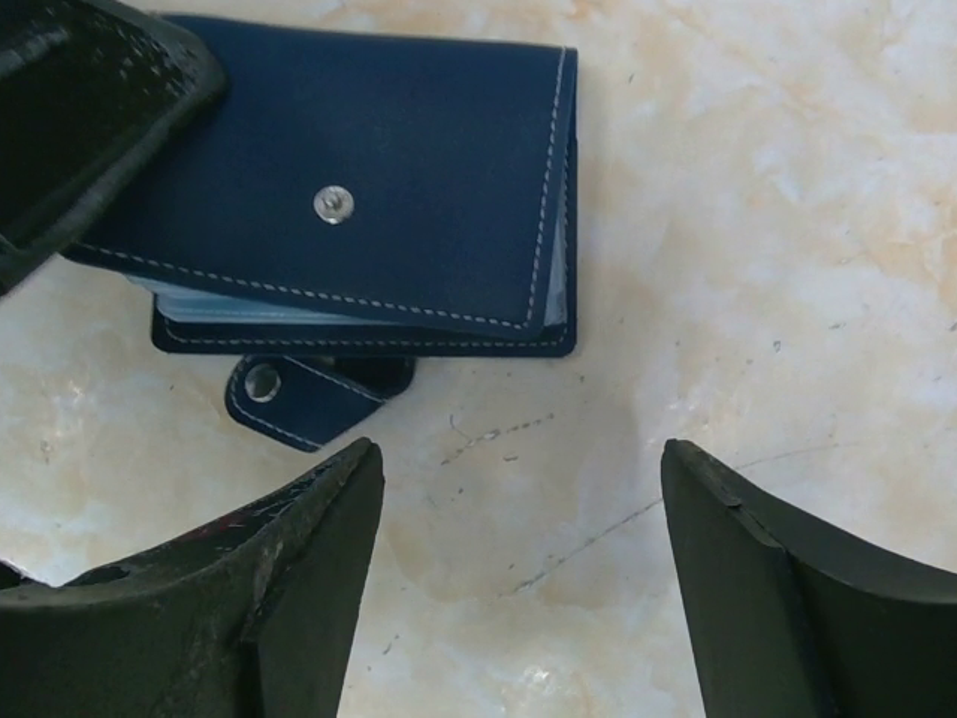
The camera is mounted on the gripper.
distance, fingertips to the wallet located at (343, 232) ... 6.3 centimeters
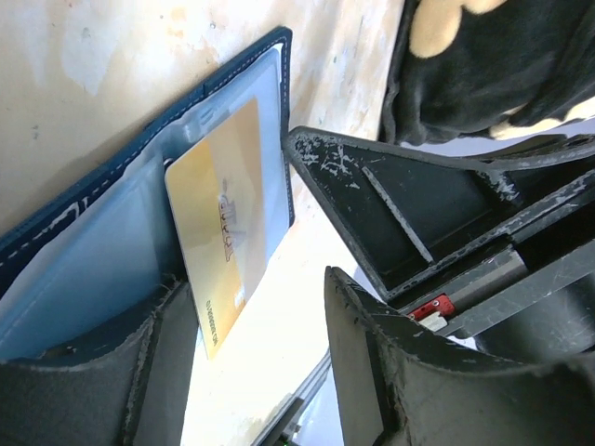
distance, fingertips to the gold VIP card located at (214, 177) ... 4.3 centimeters
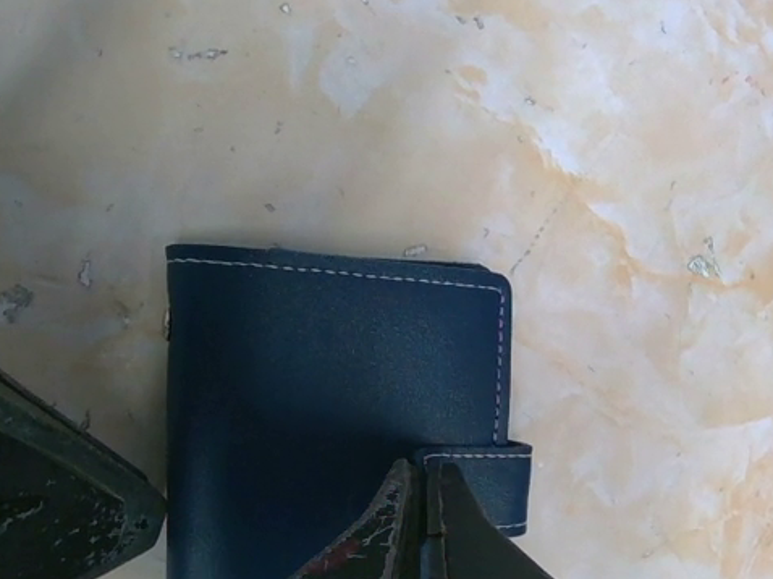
distance, fingertips to the wallet located at (340, 351) ... 3.2 centimeters
